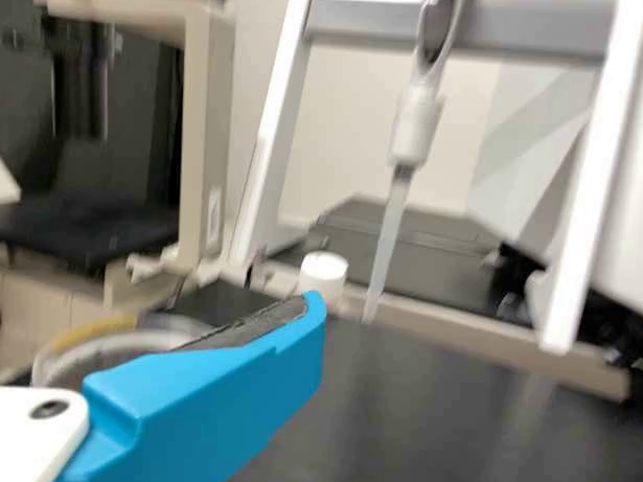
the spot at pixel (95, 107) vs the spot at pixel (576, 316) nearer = The spot at pixel (576, 316)
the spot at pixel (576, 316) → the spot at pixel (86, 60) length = 46.5 cm
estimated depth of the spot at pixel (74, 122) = 44.7 cm
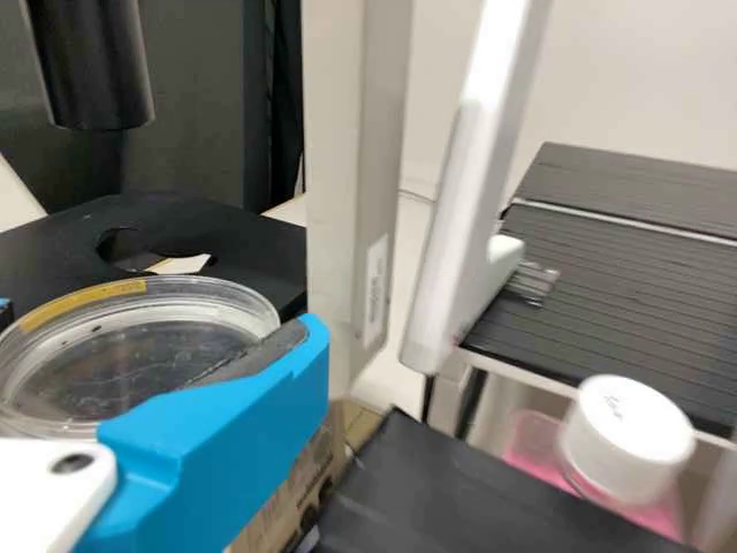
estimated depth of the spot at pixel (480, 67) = 23.3 cm
